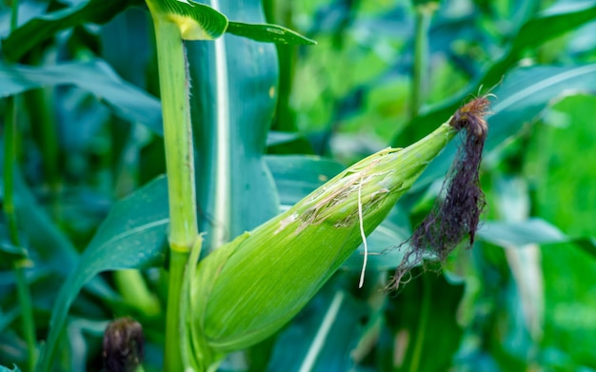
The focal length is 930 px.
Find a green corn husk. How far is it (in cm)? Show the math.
Location: (298, 249)
Edges: (193, 337), (448, 126)
Size in the image = √((448 − 193)² + (337 − 126)²) = 331 px
Real size ≈ 23.9 cm
Distance from the camera = focal length × real size / size in the image = 930 × 23.9 / 331 = 67.2 cm
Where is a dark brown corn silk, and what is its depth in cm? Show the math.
Location: (452, 195)
Edges: (395, 286), (486, 96)
Size in the image = √((486 − 395)² + (286 − 96)²) = 211 px
Real size ≈ 15.0 cm
Distance from the camera = focal length × real size / size in the image = 930 × 15.0 / 211 = 66.1 cm
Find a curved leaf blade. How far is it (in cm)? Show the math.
Location: (268, 33)
Edges: (228, 27), (316, 42)
Size in the image = √((316 − 228)² + (42 − 27)²) = 89 px
Real size ≈ 6.5 cm
Distance from the camera = focal length × real size / size in the image = 930 × 6.5 / 89 = 67.9 cm
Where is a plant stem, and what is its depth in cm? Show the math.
Location: (177, 136)
Edges: (166, 20), (187, 252)
Size in the image = √((187 − 166)² + (252 − 20)²) = 233 px
Real size ≈ 17.1 cm
Distance from the camera = focal length × real size / size in the image = 930 × 17.1 / 233 = 68.3 cm
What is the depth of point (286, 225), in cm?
66.0
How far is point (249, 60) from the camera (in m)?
0.81
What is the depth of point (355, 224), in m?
0.64
